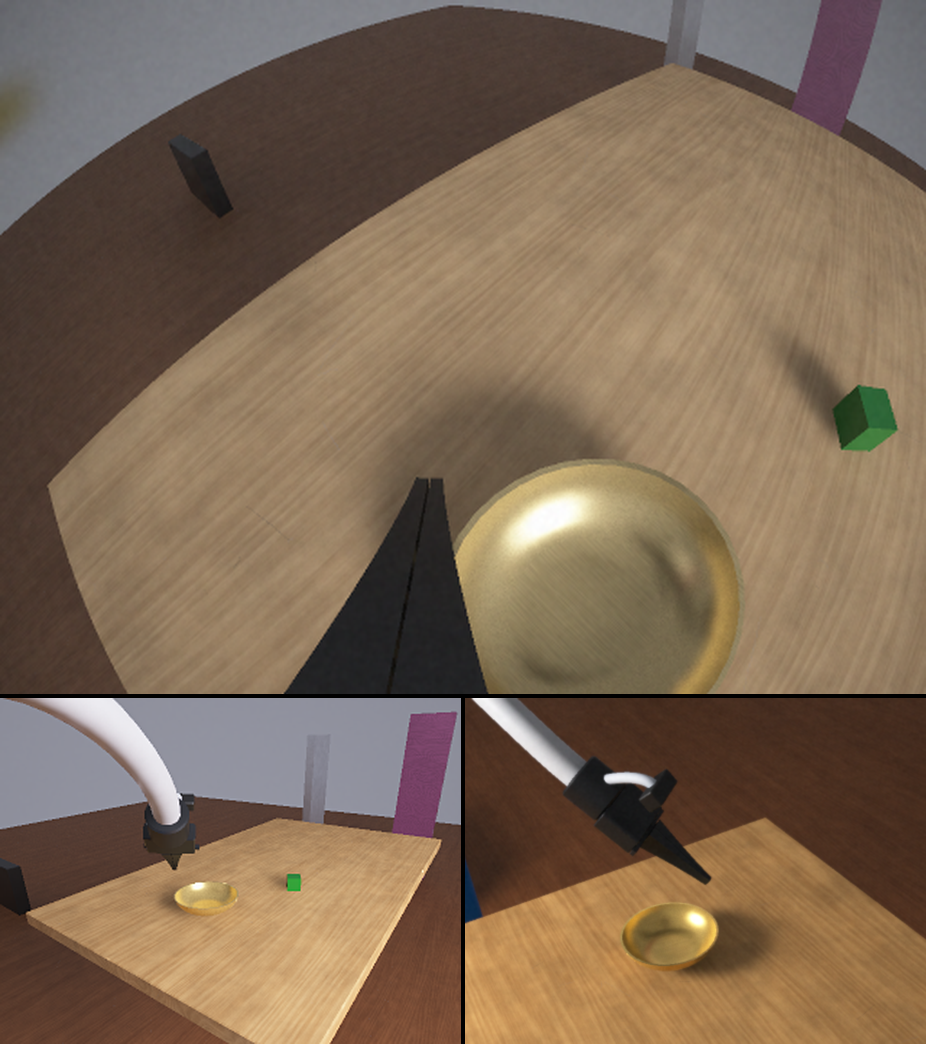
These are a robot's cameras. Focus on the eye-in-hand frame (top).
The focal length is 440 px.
### Which is closer to the camera if you compare the bowl at (x=601, y=584) and pixel (x=168, y=194)?
bowl at (x=601, y=584)

### Work out whether the cube at (x=863, y=417) or pixel (x=390, y=151) is the more distant one.
pixel (x=390, y=151)

### Looking at this photo, what's the depth of pixel (x=487, y=360)? Use cm.
26.9

### Give me the depth of pixel (x=203, y=186). Use cm.
150.4

### Compute the depth of pixel (x=130, y=541) in camera coordinates. Use cm.
20.0

### Can you tell me whether pixel (x=180, y=194) or pixel (x=685, y=564) is closer to the camera?
pixel (x=685, y=564)

### So how far is the cube at (x=863, y=417) from pixel (x=685, y=564)? Use cm.
15.8

